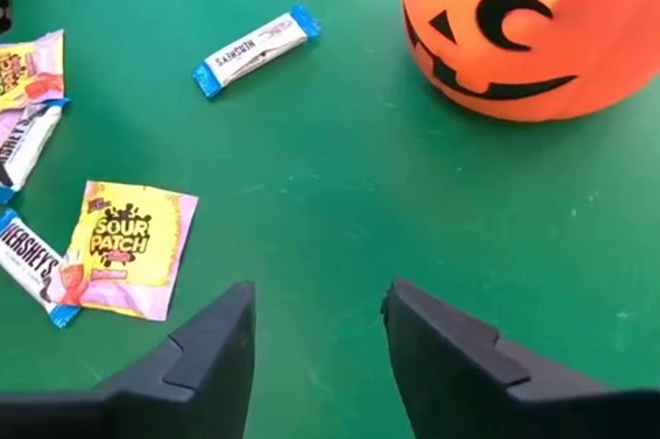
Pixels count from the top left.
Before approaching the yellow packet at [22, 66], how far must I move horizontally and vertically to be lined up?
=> Left 224 mm; up 49 mm
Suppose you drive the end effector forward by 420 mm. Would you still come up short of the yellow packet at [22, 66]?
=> No
